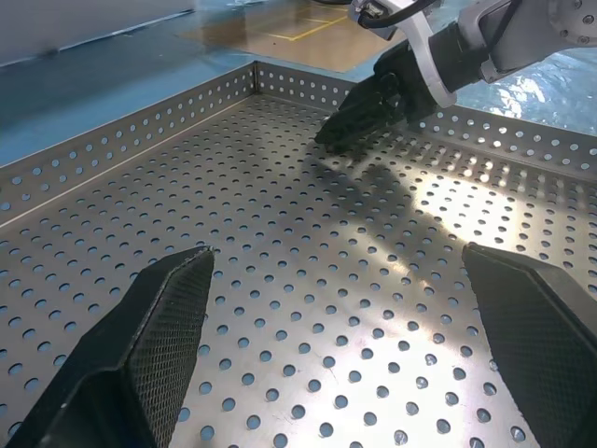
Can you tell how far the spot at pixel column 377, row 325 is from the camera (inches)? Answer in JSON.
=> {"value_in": 8.4}
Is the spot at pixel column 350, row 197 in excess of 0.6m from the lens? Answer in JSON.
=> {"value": false}
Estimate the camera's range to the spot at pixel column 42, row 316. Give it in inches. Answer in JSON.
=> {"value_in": 8.7}
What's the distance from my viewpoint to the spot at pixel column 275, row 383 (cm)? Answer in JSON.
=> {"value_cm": 18.7}
